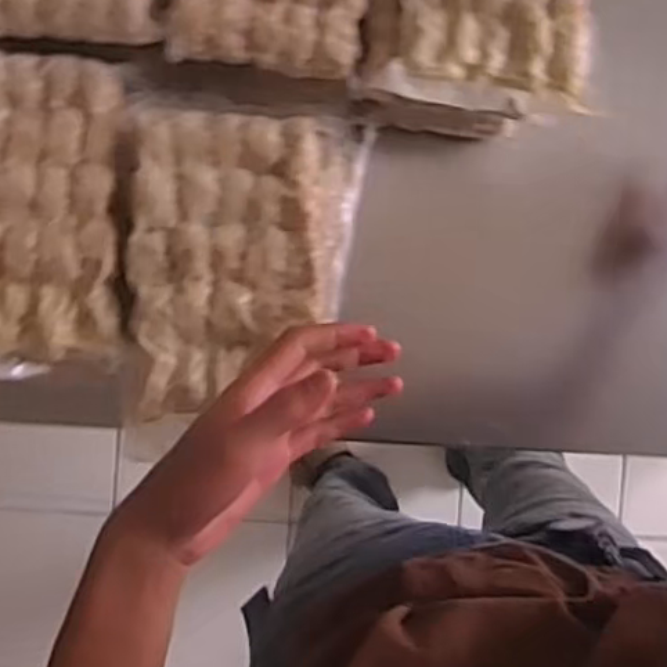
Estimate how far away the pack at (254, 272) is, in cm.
63.2
